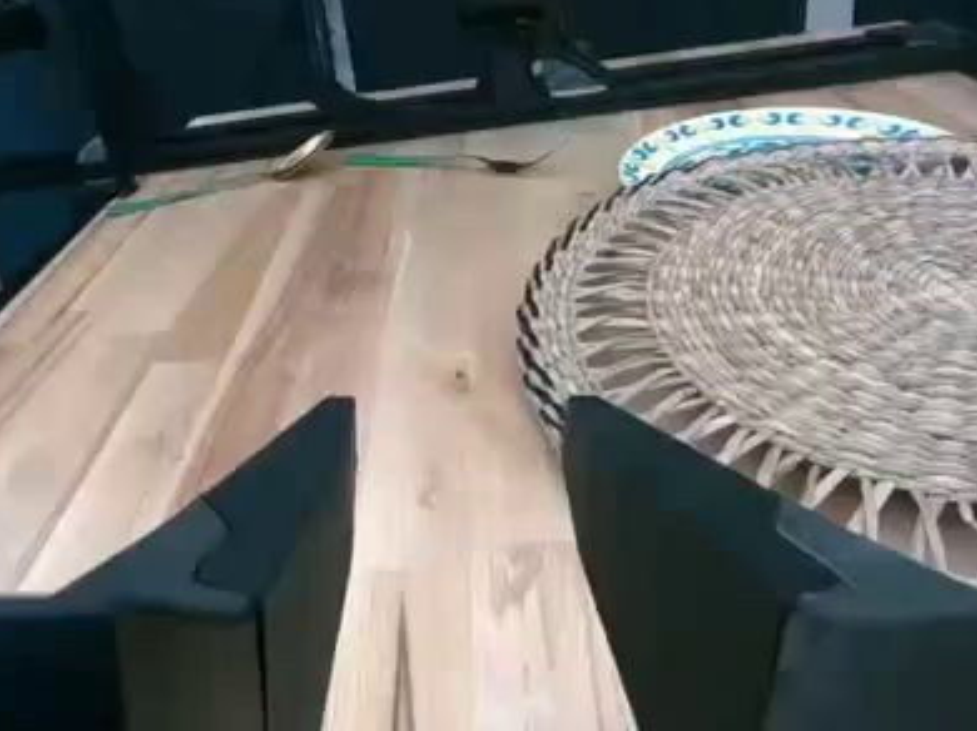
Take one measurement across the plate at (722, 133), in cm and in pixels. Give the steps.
Actual size ≈ 20.1 cm
Edges: (624, 157), (891, 115)
Apparent size = √((891 - 624)² + (157 - 115)²) = 270 px
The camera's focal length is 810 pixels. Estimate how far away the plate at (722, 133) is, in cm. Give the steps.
Depth = focal length · actual size / apparent size = 810 · 20.1 / 270 = 60.3 cm
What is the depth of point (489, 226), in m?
0.538
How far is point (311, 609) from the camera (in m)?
0.074
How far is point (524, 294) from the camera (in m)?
0.453
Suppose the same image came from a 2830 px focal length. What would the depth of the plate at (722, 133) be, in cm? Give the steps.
Depth = focal length · actual size / apparent size = 2830 · 20.1 / 270 = 210.7 cm
